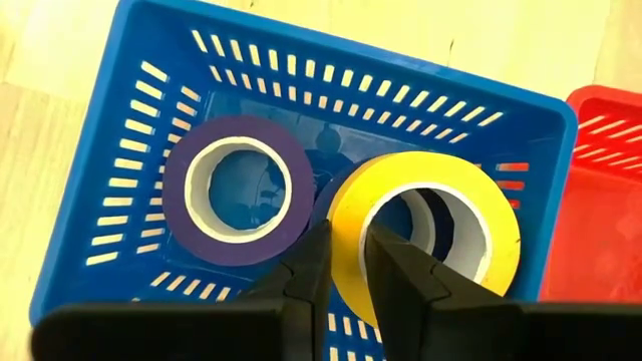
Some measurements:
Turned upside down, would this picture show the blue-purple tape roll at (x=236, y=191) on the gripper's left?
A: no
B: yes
A
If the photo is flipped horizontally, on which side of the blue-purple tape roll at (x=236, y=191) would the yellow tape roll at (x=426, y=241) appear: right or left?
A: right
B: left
B
